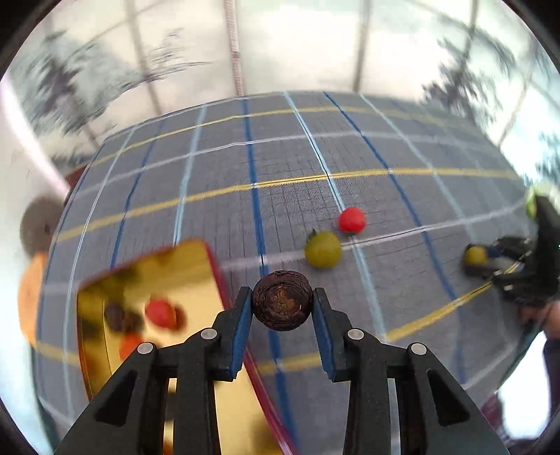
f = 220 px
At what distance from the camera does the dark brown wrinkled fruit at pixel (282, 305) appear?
Its depth is about 4.2 inches.
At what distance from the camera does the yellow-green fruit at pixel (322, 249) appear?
Its depth is about 7.8 inches.
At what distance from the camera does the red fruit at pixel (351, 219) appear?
Its depth is about 8.8 inches.
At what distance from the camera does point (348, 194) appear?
Its depth is about 10.8 inches.
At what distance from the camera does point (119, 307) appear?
Its depth is about 6.8 inches.
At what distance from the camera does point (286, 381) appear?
Its depth is about 6.4 inches.
